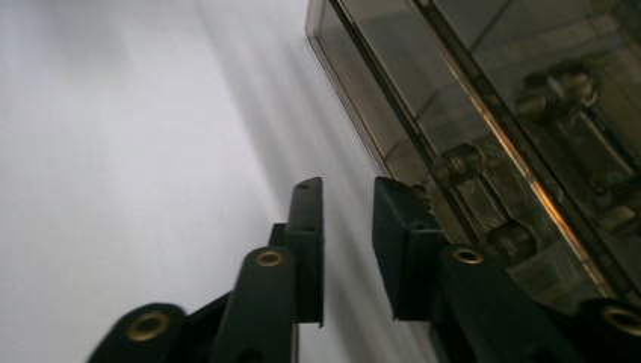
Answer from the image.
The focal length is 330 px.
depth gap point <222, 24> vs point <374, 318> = 0.040 m
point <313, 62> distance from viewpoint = 0.168 m
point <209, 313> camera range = 0.062 m
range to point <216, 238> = 0.130 m
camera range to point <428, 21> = 0.094 m
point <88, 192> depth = 0.129 m
